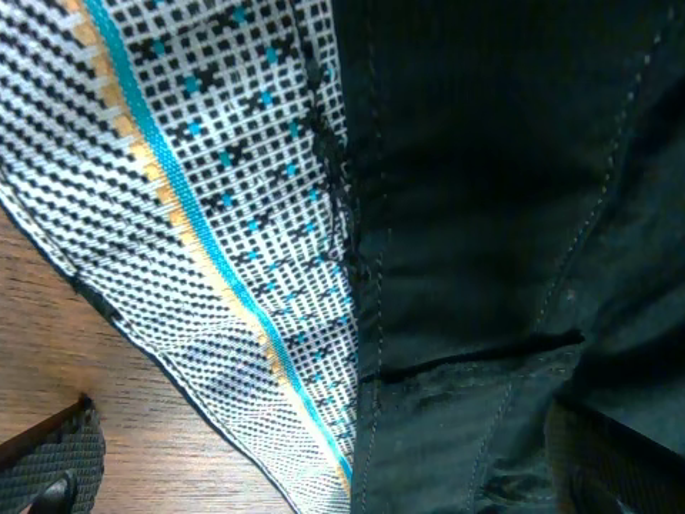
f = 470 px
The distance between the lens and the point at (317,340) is 4 in.
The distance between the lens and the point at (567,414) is 3 in.
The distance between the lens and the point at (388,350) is 4 in.
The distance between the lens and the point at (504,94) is 3 in.
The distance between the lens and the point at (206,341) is 3 in.
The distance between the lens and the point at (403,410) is 4 in.
